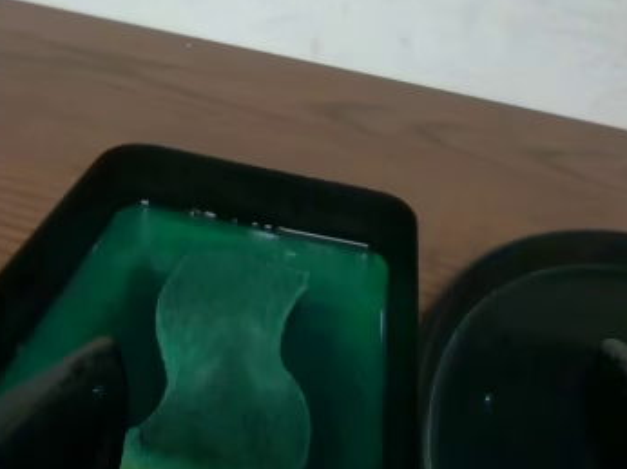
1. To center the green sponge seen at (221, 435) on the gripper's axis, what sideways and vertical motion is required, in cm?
left: 5.1 and down: 12.1
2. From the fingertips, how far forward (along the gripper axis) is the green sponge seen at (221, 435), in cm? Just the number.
8.5
